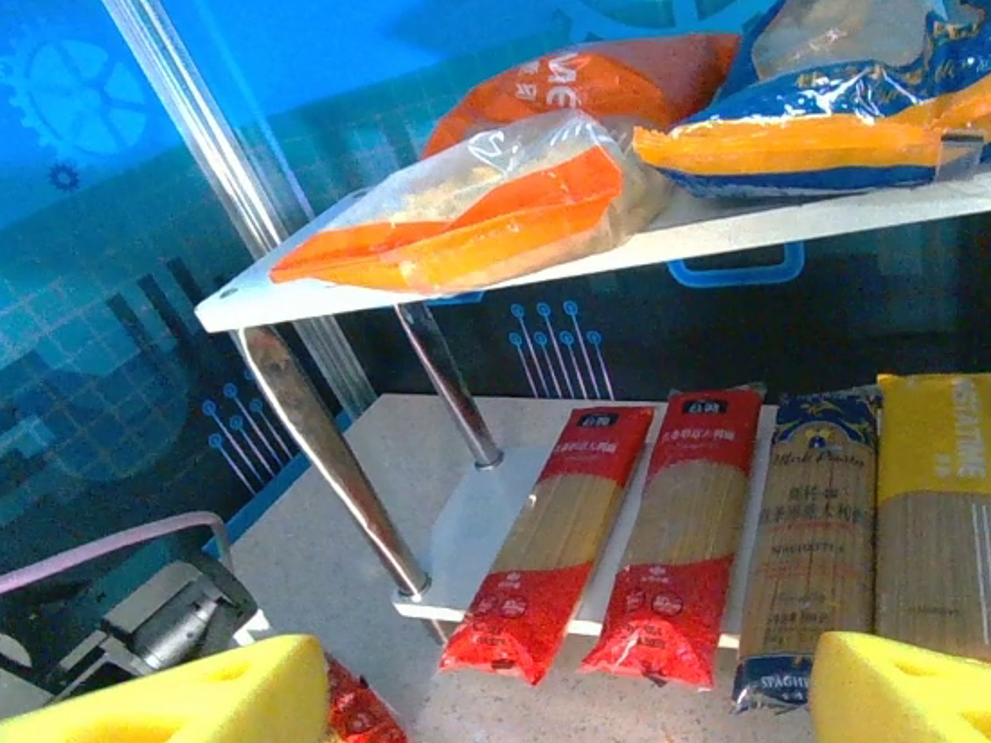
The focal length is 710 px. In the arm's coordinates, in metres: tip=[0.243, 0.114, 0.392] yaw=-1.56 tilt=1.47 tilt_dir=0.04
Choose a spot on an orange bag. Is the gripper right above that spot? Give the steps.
Orange bag: at (540, 193)
Where the gripper would land: below the picture
Offset right in the picture ~ -0.006 m
Offset up in the picture ~ 0.206 m
Picture right, in the arm's axes = (cos(yaw), sin(yaw)) = (cos(-1.56), sin(-1.56)) = (0.011, -1.000)
Picture up, in the arm's axes = (-sin(yaw), cos(yaw)) = (1.000, 0.011)
Move = offset right * picture right + offset up * picture up = -0.006 * (0.011, -1.000) + 0.206 * (1.000, 0.011) = (0.206, 0.008) m
New position = tip + move = (0.243, 0.114) + (0.206, 0.008) = (0.449, 0.122) m
Length of the move = sqrt(0.206**2 + 0.008**2) = 0.206 m
Lined up (within 0.02 m)? 0.206 >= 0.02, so no
